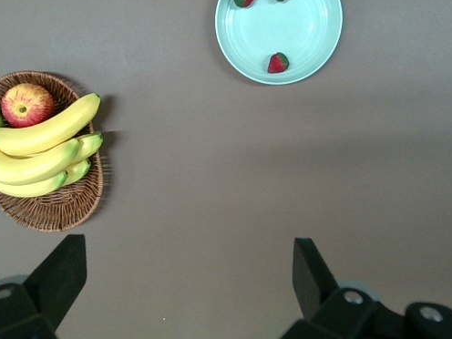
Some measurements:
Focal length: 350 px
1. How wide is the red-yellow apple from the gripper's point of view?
3.0 inches
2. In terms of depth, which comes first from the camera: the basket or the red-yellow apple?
the red-yellow apple
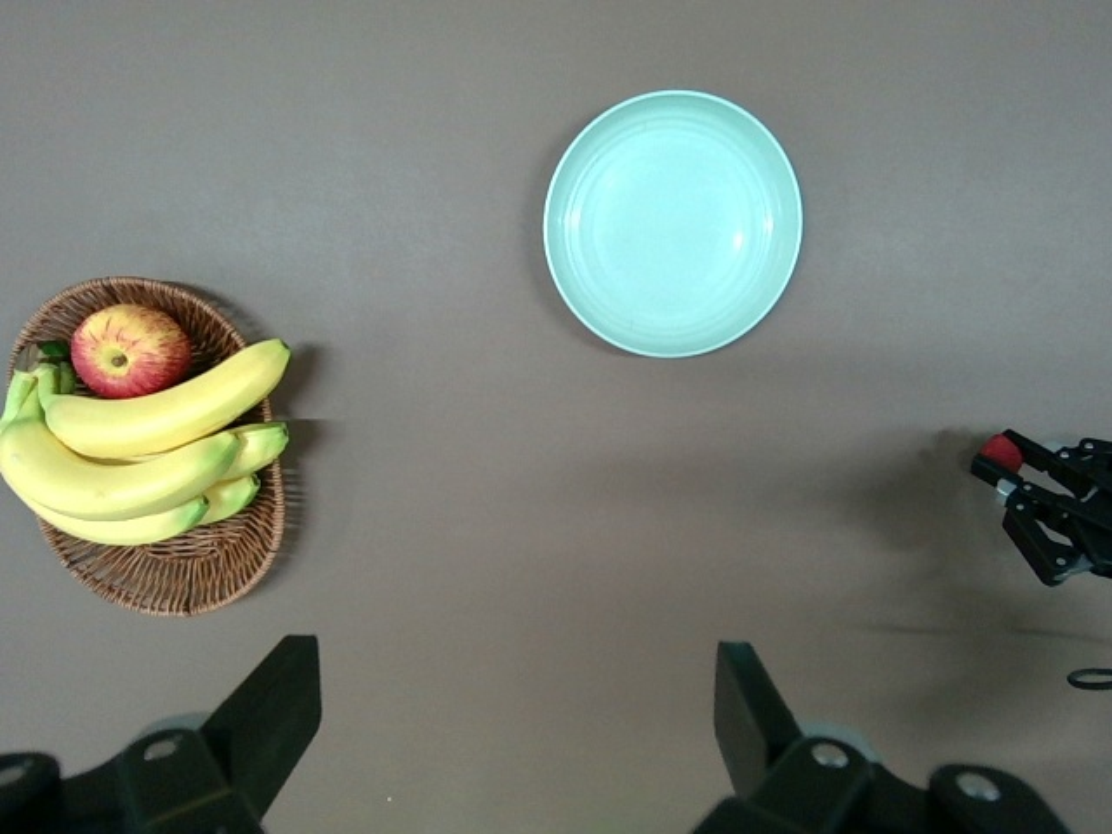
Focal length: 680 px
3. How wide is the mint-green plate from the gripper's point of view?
7.8 inches
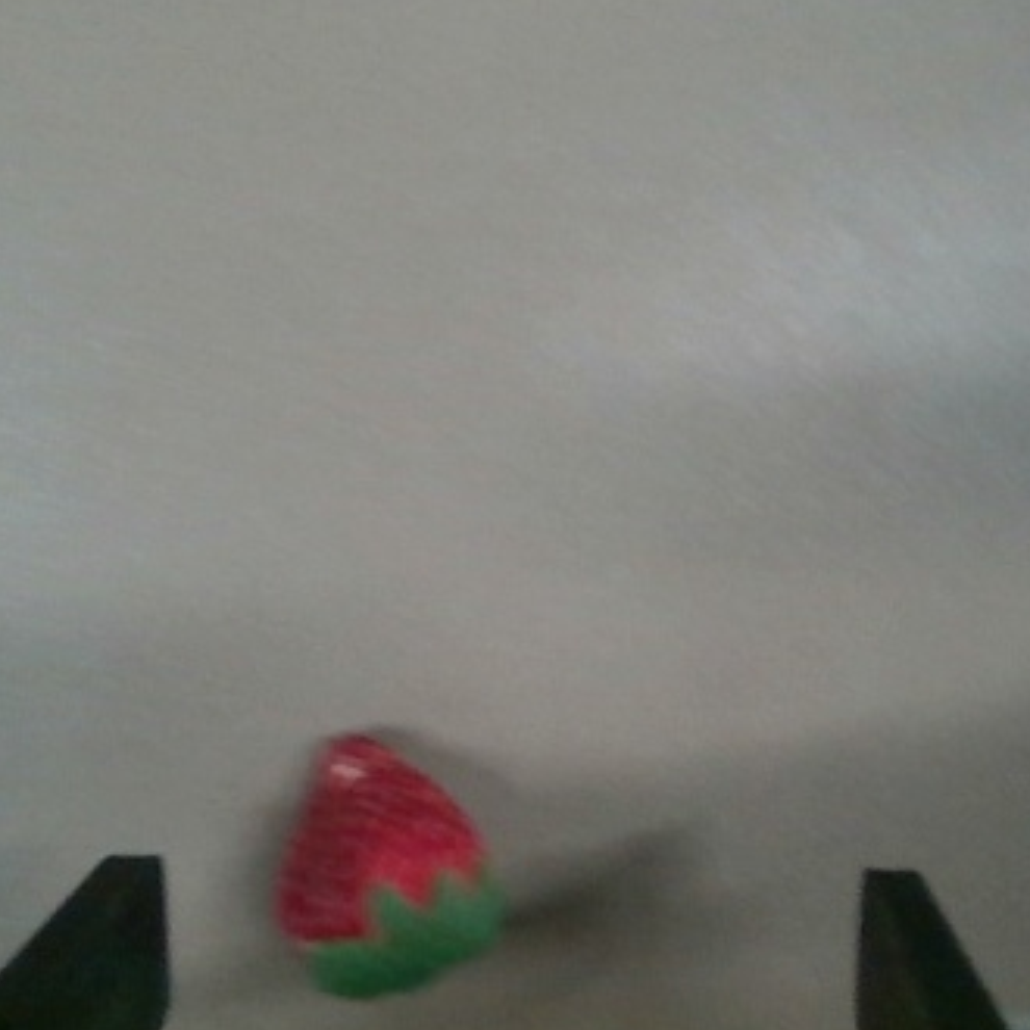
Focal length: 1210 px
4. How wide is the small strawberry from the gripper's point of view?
1.2 inches
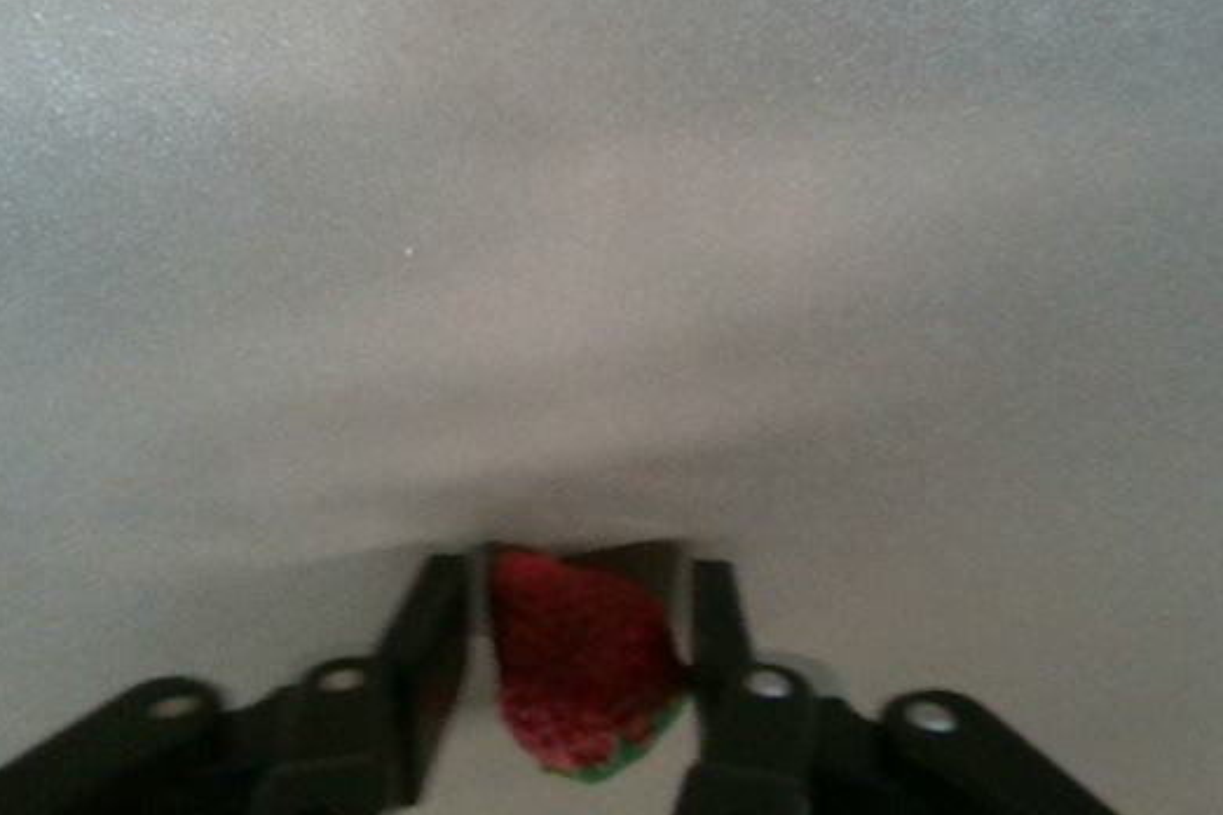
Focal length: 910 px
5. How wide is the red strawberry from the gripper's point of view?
1.1 inches
